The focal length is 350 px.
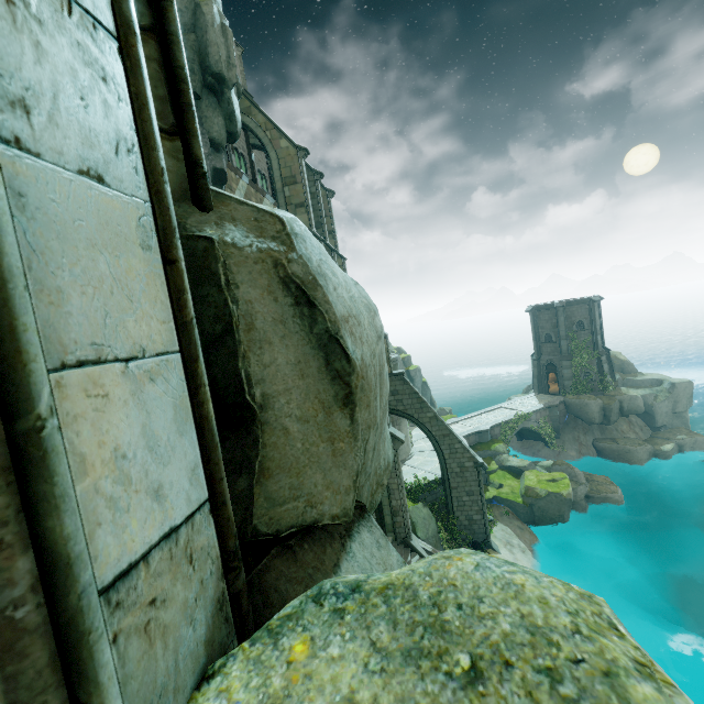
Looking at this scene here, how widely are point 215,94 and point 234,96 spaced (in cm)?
134

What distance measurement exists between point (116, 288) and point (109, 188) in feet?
0.90

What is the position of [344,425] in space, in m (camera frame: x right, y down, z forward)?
(-0.04, 0.41, 1.96)

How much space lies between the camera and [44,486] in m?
0.65

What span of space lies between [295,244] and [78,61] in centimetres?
118

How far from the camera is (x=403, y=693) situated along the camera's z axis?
2.85 feet

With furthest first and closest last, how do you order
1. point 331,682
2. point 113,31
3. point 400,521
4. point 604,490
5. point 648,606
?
point 604,490 > point 648,606 > point 400,521 > point 113,31 > point 331,682

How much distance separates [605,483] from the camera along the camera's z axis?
88.3 ft

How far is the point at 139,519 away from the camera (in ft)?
2.89

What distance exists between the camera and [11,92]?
2.38 ft

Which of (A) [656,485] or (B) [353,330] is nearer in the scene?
(B) [353,330]

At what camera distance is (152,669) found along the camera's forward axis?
2.80 feet

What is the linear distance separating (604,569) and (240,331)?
29.2m

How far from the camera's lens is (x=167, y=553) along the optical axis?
953mm

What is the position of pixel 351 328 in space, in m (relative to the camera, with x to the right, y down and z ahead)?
(0.00, -0.14, 2.11)

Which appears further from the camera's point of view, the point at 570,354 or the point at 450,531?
the point at 570,354

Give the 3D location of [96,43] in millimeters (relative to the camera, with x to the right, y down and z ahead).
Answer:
(-701, -846, 965)

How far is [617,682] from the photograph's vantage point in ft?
2.62

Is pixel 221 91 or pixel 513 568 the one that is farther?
pixel 221 91

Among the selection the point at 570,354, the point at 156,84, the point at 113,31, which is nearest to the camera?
the point at 113,31

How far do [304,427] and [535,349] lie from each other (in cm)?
4285

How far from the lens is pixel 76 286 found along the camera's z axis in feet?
2.64

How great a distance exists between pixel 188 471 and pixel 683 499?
42.6 m
